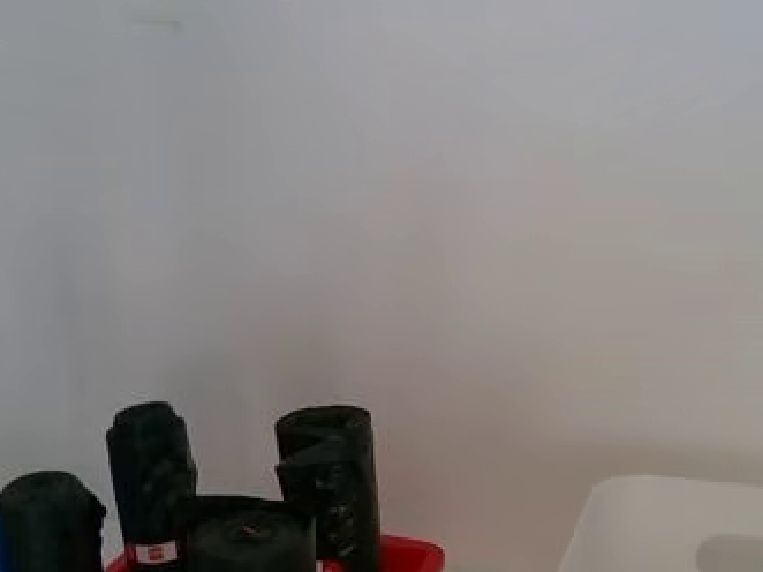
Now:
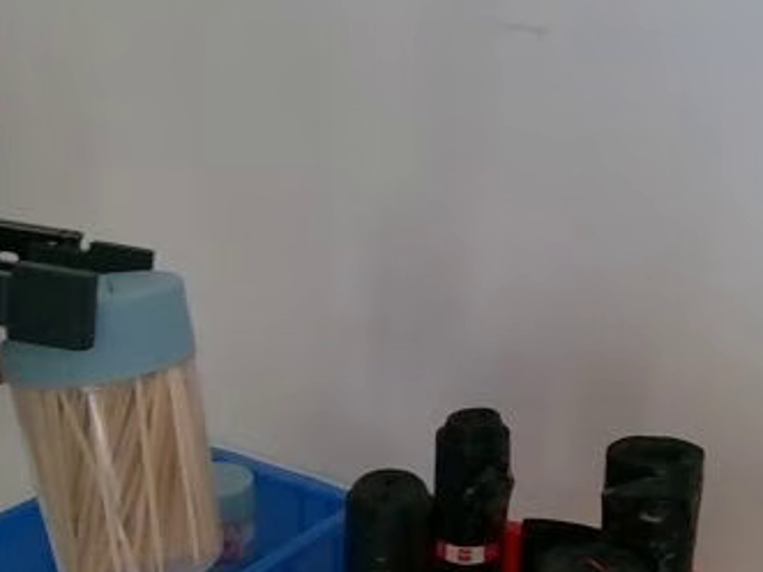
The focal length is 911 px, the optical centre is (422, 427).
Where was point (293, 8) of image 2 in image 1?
out of view
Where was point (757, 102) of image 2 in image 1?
[389, 80]
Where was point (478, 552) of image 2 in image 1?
[169, 548]
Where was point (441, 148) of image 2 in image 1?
[97, 148]
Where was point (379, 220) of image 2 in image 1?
[45, 227]
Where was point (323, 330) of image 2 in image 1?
[6, 350]
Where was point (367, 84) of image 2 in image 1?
[9, 86]
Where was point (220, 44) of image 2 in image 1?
out of view
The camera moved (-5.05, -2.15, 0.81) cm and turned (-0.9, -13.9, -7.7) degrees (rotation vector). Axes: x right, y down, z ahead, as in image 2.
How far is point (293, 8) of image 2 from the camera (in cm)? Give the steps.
Same point in image 1: out of view, so can't triangulate
Depth ≈ 62.4 cm
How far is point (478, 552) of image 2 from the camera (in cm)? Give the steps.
Same point in image 1: (169, 548)
Lens distortion: small
With the camera's turn undone = (169, 548) rotated by (0.9, 13.9, 7.7) degrees = (384, 510)
Disparity in x = 384 − 478 = -94 px
Pixels from centre = 384 − 422 = -38 px
Depth = (focal length × move right − pixels from centre × move ahead) / disparity = (911 × (-5.05) − (-38) × 0.81) / (-94) = (-4600.55 − (-30.78)) / (-94) = -4569.77 / (-94) = 48.6 cm
